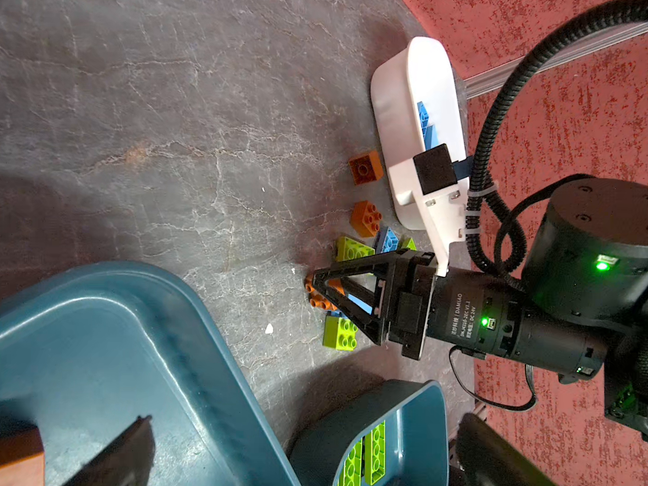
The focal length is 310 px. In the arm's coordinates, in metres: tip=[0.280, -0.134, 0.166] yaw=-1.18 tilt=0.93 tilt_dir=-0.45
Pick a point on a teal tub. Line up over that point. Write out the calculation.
Teal tub: pixel (137, 345)
Going straight down, the gripper lands at: (133, 358)
Error right in the picture: about 0.002 m
Error up in the picture: about 0.007 m
Picture right, in the arm's axes = (cos(yaw), sin(yaw)) = (cos(-1.18), sin(-1.18)) = (0.381, -0.925)
Picture up, in the arm's axes = (-sin(yaw), cos(yaw)) = (0.925, 0.381)
Move = error right * picture right + error up * picture up = 0.002 * (0.381, -0.925) + 0.007 * (0.925, 0.381) = (0.007, 0.001) m
Target = tip + move = (0.280, -0.134) + (0.007, 0.001) = (0.287, -0.133) m
Length of the move = sqrt(0.007^2 + 0.001^2) = 0.007 m
Lined up to begin with (within 0.02 m)? 0.007 < 0.02, so yes
